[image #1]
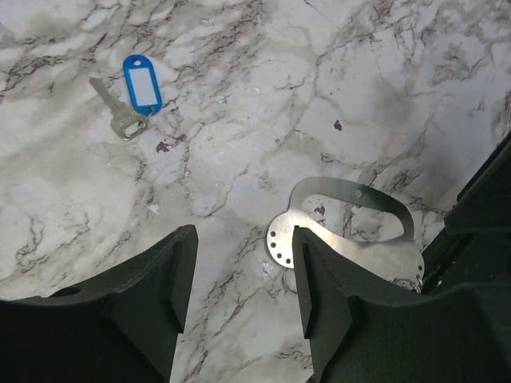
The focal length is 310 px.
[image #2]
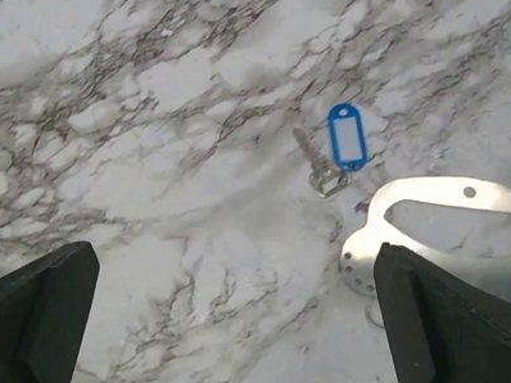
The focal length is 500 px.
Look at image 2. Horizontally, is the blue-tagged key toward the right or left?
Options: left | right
right
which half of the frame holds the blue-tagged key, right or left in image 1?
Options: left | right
left
